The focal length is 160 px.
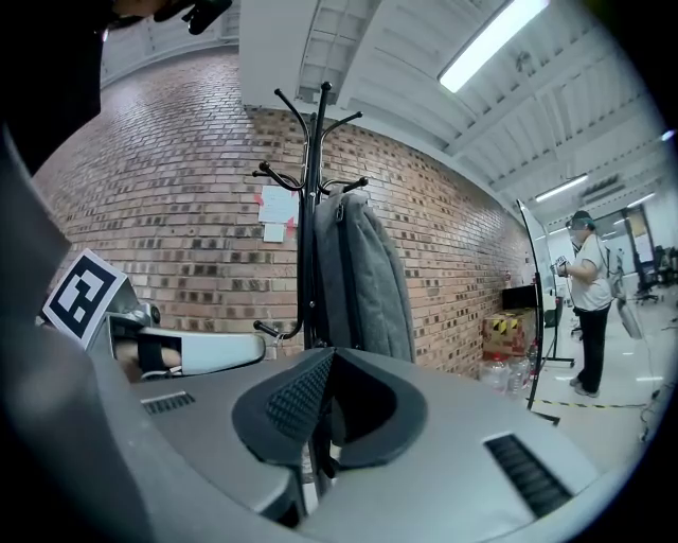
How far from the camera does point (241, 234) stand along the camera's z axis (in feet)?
2.075

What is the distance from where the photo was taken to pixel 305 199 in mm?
337

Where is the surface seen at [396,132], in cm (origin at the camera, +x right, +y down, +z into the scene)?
(55.2, -127.9, 118.0)

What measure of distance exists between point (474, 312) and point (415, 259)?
79.0cm

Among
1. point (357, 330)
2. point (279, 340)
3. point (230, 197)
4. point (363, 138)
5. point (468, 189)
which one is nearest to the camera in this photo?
point (357, 330)

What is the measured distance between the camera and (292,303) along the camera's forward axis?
2.146 feet

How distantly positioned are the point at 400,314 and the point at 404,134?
5.909ft

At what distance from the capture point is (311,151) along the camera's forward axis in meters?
0.343

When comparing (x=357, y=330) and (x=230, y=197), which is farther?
(x=230, y=197)

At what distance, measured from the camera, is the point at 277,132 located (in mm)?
778

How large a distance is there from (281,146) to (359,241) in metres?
0.960

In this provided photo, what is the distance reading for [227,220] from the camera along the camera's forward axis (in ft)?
2.040

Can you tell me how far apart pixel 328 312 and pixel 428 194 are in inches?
52.51

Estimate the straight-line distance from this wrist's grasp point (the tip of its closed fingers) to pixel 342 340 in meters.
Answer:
0.075

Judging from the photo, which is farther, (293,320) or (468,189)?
(468,189)

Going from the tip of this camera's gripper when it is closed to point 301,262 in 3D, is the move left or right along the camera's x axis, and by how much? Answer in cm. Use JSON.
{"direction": "left", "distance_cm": 6.7}

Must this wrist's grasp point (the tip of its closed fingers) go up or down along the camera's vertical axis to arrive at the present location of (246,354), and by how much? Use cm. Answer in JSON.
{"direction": "down", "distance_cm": 2.1}

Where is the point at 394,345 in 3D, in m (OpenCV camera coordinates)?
(0.063, 0.085, 0.163)

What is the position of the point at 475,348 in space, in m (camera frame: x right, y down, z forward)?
(1.157, 0.671, 1.022)

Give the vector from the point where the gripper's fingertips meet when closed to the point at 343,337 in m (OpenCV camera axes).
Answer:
(0.014, 0.025, 0.067)

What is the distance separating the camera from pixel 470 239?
4.009ft

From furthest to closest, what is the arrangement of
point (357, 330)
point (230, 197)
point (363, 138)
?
point (363, 138) → point (230, 197) → point (357, 330)

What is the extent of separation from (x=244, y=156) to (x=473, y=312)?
1.921 meters

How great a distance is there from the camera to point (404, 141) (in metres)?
1.177

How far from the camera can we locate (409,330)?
18.1 cm

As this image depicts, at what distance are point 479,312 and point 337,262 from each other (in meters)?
1.582

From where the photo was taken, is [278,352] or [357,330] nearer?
[357,330]
